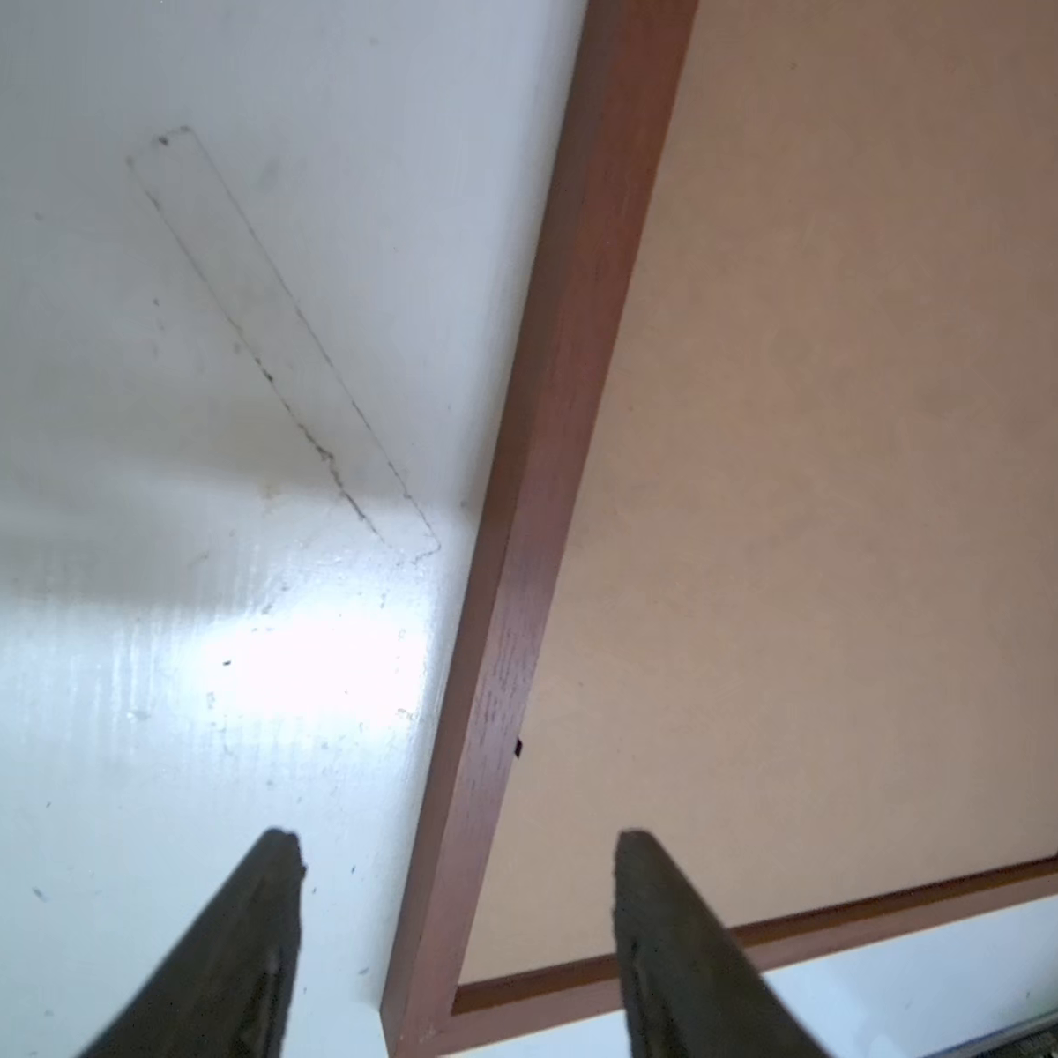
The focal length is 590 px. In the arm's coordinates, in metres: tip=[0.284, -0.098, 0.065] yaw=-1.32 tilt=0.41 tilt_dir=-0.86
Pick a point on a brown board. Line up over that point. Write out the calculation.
Brown board: pixel (935, 509)
Going straight down, the gripper lands at: (371, 688)
Offset right in the picture: about 0.185 m
Offset up in the picture: about 0.027 m
Picture right, in the arm's axes = (cos(yaw), sin(yaw)) = (cos(-1.32), sin(-1.32)) = (0.248, -0.969)
Picture up, in the arm's axes = (-sin(yaw), cos(yaw)) = (0.969, 0.248)
Move = offset right * picture right + offset up * picture up = 0.185 * (0.248, -0.969) + 0.027 * (0.969, 0.248) = (0.072, -0.173) m
Target = tip + move = (0.284, -0.098) + (0.072, -0.173) = (0.356, -0.271) m
Distance to move = sqrt(0.072^2 + (-0.173)^2) = 0.187 m
Already lined up (within 0.02 m)? 0.187 >= 0.02, so no
